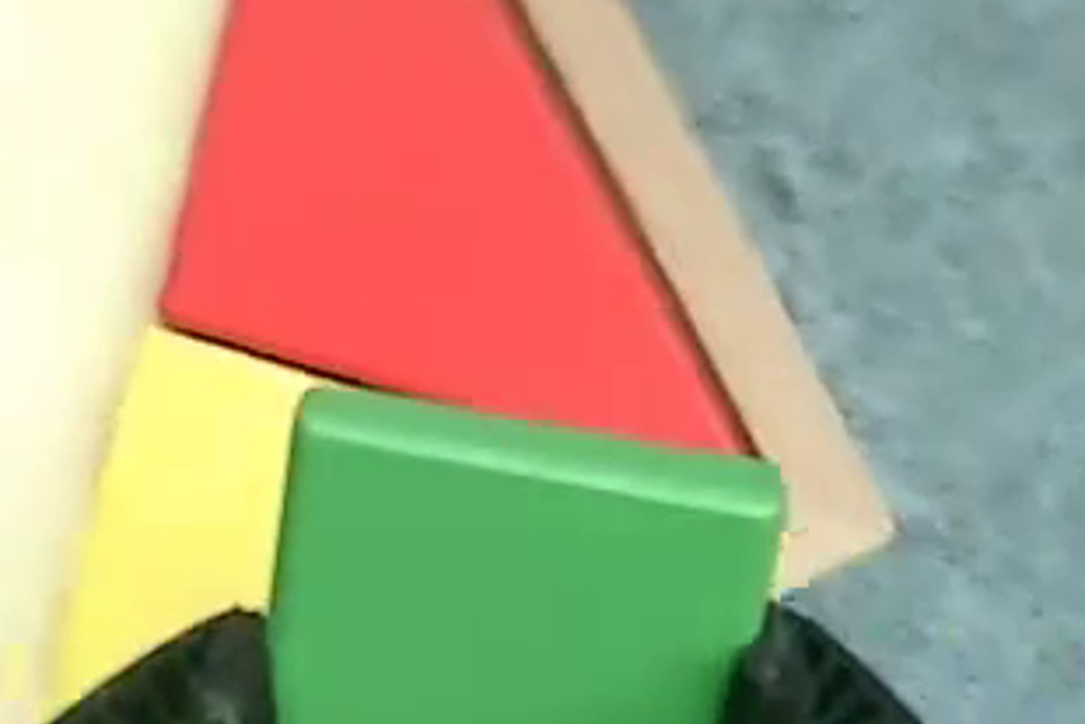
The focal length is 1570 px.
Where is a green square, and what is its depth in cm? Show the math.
Pixel: (512, 610)
Opposite edges: (271, 609), (722, 688)
Size in the image = sqrt((722 - 271)^2 + (688 - 609)^2) = 458 px
Actual size ≈ 3.5 cm
Distance = focal length * actual size / size in the image = 1570 * 3.5 / 458 = 12.0 cm
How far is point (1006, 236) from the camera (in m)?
0.178
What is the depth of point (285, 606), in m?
0.121
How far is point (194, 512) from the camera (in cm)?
17.3
